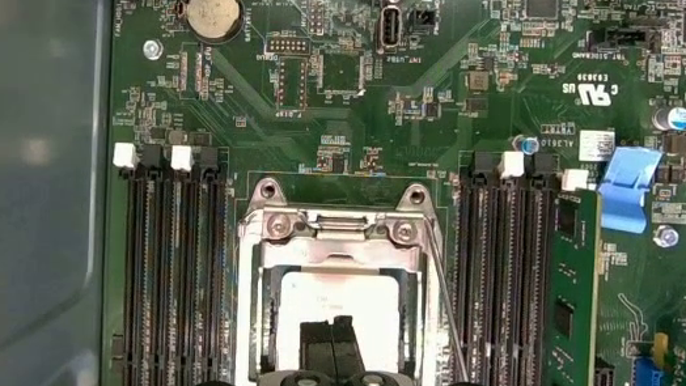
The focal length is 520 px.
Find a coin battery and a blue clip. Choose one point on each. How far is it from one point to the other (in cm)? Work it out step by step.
Coin battery: pixel (215, 12), depth ≈ 19.2 cm
Blue clip: pixel (621, 190), depth ≈ 18.8 cm
Offset across the image ≈ 16.3 cm
Depth offset = 19.2 - 18.8 = 0.4 cm
Distance = √(offset across the image² + depth offset²) = √(16.3² + 0.4²) = 16.3 cm
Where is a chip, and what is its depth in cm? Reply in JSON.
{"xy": [333, 295], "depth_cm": 18.8}
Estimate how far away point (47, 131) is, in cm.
16.1
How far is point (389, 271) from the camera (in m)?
0.19
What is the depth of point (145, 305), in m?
0.20
